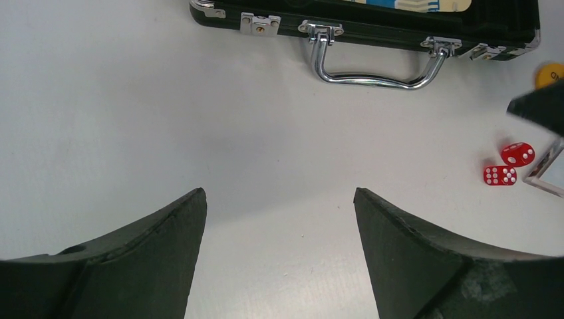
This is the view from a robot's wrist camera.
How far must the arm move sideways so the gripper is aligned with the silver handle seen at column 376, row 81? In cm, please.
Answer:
8.2 cm right.
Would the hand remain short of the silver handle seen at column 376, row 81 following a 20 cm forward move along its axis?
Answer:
No.
